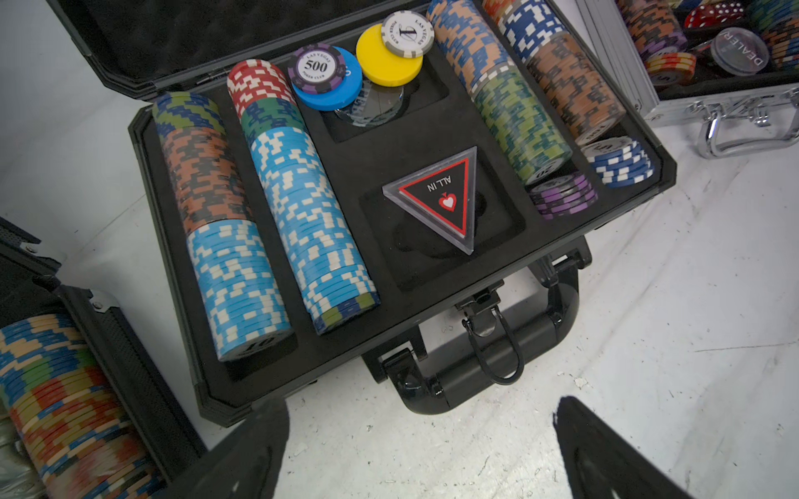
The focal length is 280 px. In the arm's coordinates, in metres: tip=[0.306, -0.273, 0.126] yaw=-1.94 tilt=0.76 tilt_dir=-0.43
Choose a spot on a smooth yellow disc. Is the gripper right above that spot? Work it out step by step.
Smooth yellow disc: pixel (385, 65)
Going straight down, the gripper lands at: (403, 378)
Offset right in the picture ≈ -0.014 m
Offset up in the picture ≈ 0.198 m
Picture right, in the arm's axes = (cos(yaw), sin(yaw)) = (cos(-1.94), sin(-1.94)) = (-0.361, -0.933)
Picture up, in the arm's axes = (-sin(yaw), cos(yaw)) = (0.933, -0.361)
Move = offset right × picture right + offset up × picture up = -0.014 × (-0.361, -0.933) + 0.198 × (0.933, -0.361) = (0.190, -0.058) m
Goal = tip + move = (0.306, -0.273) + (0.190, -0.058) = (0.496, -0.331) m
Distance to move = √(0.190² + (-0.058)²) = 0.199 m
Lined up (within 0.02 m)? 0.199 ≥ 0.02, so no
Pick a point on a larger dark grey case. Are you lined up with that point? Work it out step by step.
Larger dark grey case: pixel (367, 146)
Going straight down, the gripper lands at: (403, 378)
Offset right in the picture ≈ -0.026 m
Offset up in the picture ≈ 0.139 m
Picture right, in the arm's axes = (cos(yaw), sin(yaw)) = (cos(-1.94), sin(-1.94)) = (-0.361, -0.933)
Picture up, in the arm's axes = (-sin(yaw), cos(yaw)) = (0.933, -0.361)
Move = offset right × picture right + offset up × picture up = -0.026 × (-0.361, -0.933) + 0.139 × (0.933, -0.361) = (0.139, -0.026) m
Goal = tip + move = (0.306, -0.273) + (0.139, -0.026) = (0.445, -0.299) m
Distance to move = √(0.139² + (-0.026)²) = 0.141 m
Lined up (within 0.02 m)? 0.141 ≥ 0.02, so no
